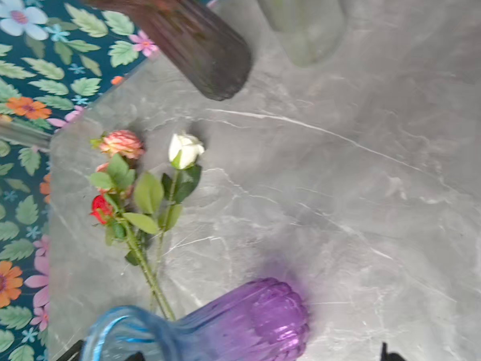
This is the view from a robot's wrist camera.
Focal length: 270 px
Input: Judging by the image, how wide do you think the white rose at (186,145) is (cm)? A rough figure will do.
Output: 5 cm
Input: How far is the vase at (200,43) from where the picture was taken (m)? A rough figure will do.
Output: 0.35 m
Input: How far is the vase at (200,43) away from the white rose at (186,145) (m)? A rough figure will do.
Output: 0.14 m
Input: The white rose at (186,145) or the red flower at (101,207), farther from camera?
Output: The red flower
